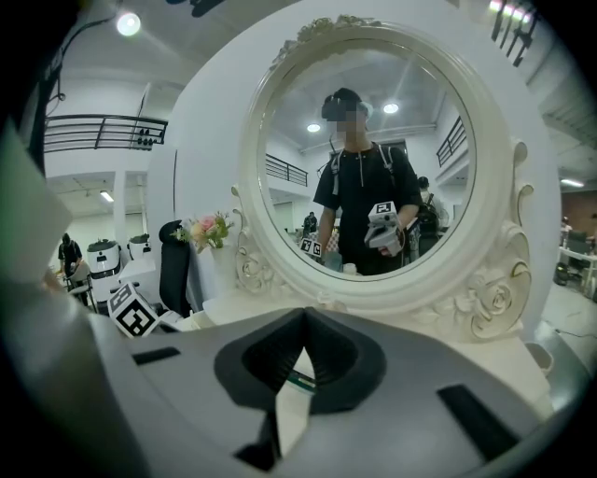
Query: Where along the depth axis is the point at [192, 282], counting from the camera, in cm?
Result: 86.9
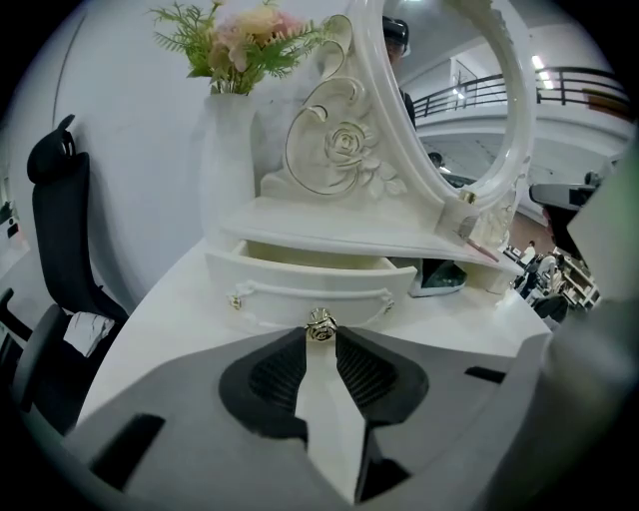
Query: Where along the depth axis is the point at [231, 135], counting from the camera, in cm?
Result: 15.7
